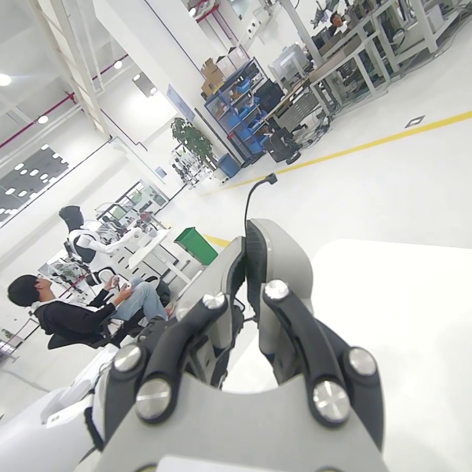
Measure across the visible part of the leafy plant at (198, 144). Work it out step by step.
Actual size ≈ 128.1 cm
Endpoints: (172, 121), (214, 158)
Size in pixels = √((214 − 172)² + (158 − 121)²) = 56 px
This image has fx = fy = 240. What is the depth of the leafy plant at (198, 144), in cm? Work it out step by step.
Depth = focal length × actual size ÷ size in pixels = 240 × 128.1 ÷ 56 = 549.0 cm
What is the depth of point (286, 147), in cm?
355.7
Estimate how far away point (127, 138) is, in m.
6.079
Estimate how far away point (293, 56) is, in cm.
365.7
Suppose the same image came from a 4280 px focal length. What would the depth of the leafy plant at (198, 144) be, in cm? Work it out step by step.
Depth = focal length × actual size ÷ size in pixels = 4280 × 128.1 ÷ 56 = 9790.5 cm
